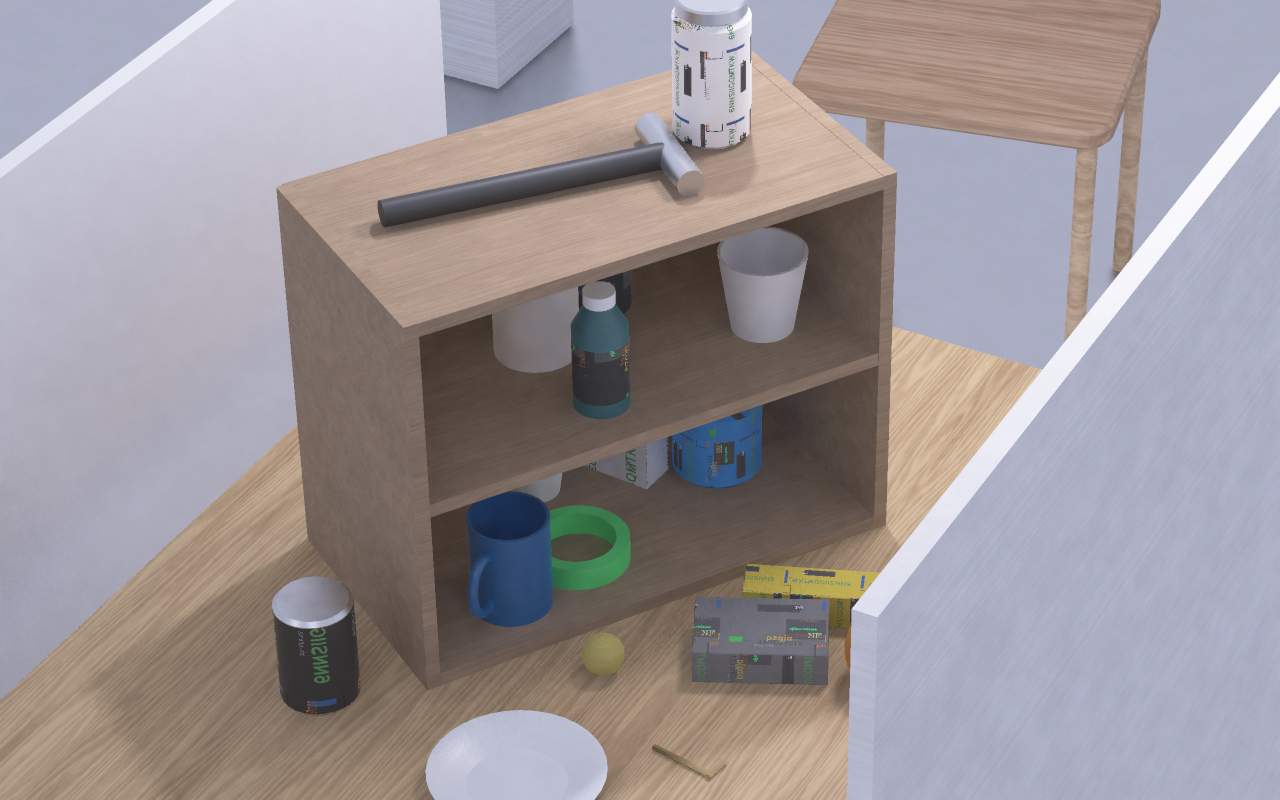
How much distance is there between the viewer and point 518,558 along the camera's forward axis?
320.8cm

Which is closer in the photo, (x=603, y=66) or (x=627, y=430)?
(x=627, y=430)

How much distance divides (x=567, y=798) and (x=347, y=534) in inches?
14.68

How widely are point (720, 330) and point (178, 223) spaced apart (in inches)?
21.94

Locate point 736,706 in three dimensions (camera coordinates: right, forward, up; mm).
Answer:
(88, 3177, -281)

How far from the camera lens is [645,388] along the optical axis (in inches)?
127.12

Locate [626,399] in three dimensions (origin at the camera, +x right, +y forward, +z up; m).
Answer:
(-0.012, 3.193, 0.000)

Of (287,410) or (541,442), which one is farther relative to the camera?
(287,410)

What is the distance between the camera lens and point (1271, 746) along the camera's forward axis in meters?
3.63

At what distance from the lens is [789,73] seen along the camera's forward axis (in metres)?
5.62

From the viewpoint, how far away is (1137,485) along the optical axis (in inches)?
114.44

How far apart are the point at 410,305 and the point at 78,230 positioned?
0.44m

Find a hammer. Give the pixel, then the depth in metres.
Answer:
(555, 178), 3.127 metres

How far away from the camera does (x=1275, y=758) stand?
12.005 feet

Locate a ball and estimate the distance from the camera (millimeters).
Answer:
[603, 653], 3190 millimeters

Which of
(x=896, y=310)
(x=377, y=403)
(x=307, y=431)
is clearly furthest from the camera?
(x=896, y=310)

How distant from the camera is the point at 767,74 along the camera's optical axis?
3.31 metres

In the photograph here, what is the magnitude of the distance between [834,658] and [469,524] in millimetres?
362

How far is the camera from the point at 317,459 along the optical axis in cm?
328.9
